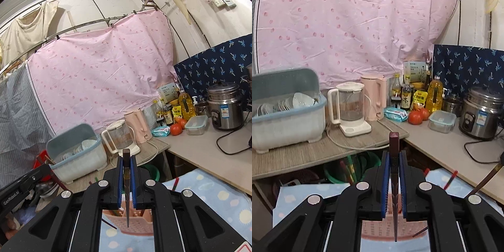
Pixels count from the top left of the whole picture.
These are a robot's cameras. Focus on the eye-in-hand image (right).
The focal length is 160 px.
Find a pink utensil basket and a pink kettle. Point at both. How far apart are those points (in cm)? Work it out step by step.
Pink utensil basket: at (378, 229), depth ≈ 31.2 cm
Pink kettle: at (375, 98), depth ≈ 85.0 cm
Offset across the image ≈ 36.6 cm
Depth offset = 85.0 − 31.2 = 53.8 cm
Straight-line distance = √(offset across the image² + depth offset²) = √(36.6² + 53.8²) = 65.1 cm
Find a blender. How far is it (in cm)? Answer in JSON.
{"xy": [349, 111], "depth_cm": 75.4}
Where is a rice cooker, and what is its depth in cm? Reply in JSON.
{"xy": [482, 111], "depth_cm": 74.9}
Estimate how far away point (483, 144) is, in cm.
77.1
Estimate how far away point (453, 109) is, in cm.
106.6
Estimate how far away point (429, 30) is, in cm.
112.3
